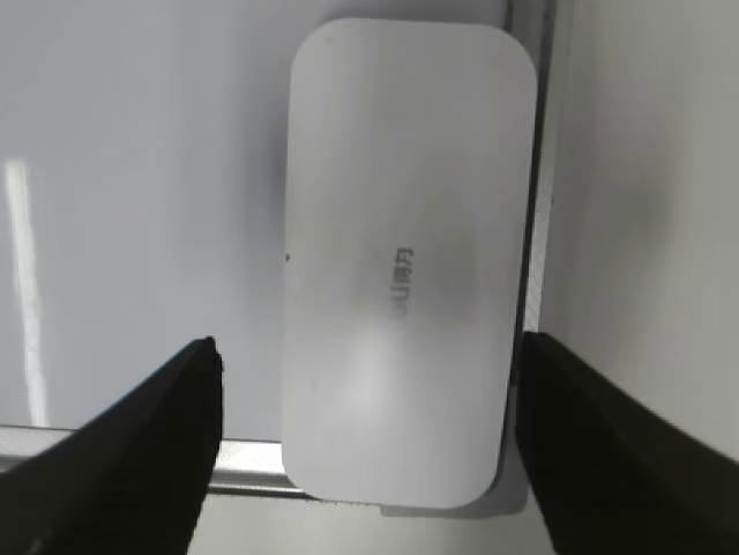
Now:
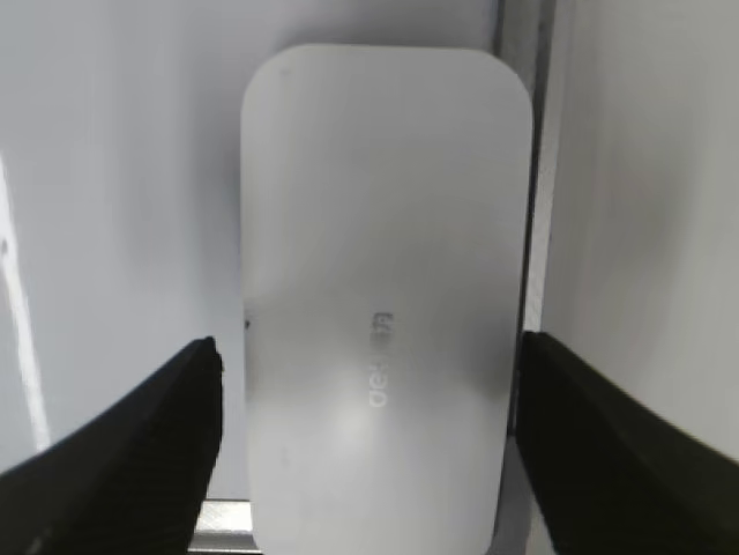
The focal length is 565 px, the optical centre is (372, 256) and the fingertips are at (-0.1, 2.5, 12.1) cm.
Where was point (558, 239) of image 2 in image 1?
[557, 228]
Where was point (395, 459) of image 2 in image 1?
[408, 396]
